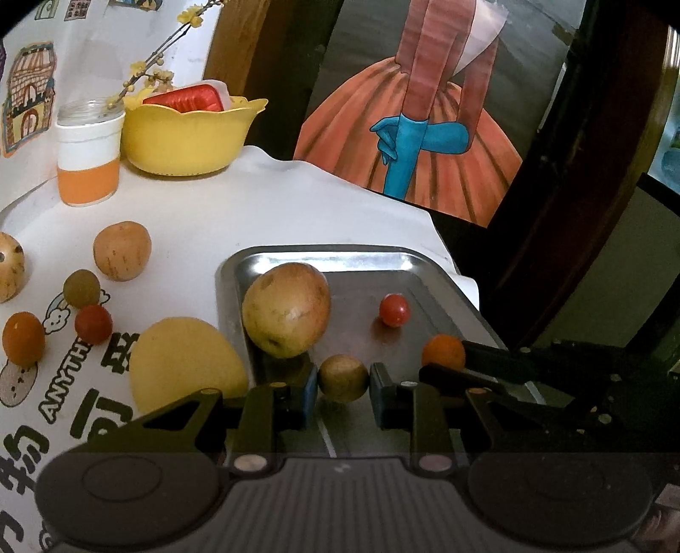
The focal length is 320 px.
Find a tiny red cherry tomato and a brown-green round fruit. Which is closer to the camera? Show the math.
Tiny red cherry tomato: at (395, 312), depth ≈ 23.2 cm
Brown-green round fruit: at (343, 375), depth ≈ 13.9 cm
Compare the depths: 13.9 < 23.2
Answer: brown-green round fruit
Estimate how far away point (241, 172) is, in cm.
40.9
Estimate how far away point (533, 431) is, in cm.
6.3
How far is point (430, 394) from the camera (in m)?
0.094
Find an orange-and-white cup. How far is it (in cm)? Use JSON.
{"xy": [83, 175], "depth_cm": 22.2}
